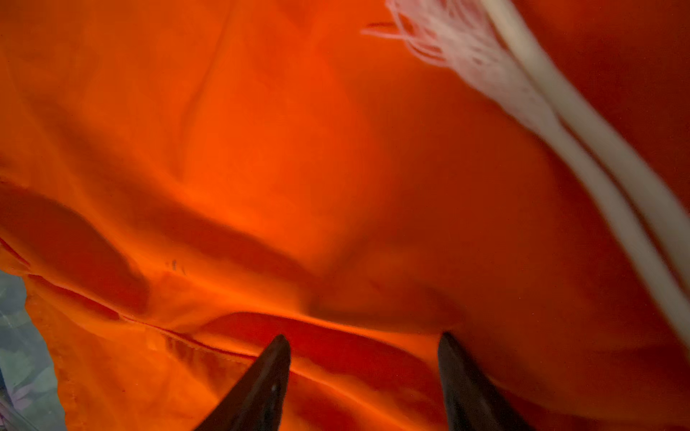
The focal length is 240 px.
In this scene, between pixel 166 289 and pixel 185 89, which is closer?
pixel 185 89

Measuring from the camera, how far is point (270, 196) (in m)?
0.104

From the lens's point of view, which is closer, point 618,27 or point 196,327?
point 618,27

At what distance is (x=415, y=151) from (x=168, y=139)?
0.115m

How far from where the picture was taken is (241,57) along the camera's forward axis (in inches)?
3.56

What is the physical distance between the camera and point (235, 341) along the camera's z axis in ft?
0.424

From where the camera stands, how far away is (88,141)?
0.126 metres

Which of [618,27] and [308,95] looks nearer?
[618,27]

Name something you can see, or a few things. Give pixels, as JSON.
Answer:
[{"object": "white drawstring", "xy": [597, 168]}]

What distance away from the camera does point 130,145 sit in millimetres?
122

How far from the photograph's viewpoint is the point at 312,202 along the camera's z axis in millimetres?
100

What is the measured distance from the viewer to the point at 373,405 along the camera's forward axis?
0.361ft

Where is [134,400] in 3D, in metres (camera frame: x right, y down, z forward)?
(-0.164, 0.130, 0.174)

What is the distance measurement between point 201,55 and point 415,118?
0.304 feet

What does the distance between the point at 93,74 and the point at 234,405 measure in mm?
162

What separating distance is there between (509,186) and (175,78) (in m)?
0.143

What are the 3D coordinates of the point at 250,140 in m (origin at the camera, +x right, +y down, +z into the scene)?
(-0.045, -0.026, 0.099)

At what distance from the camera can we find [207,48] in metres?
0.098
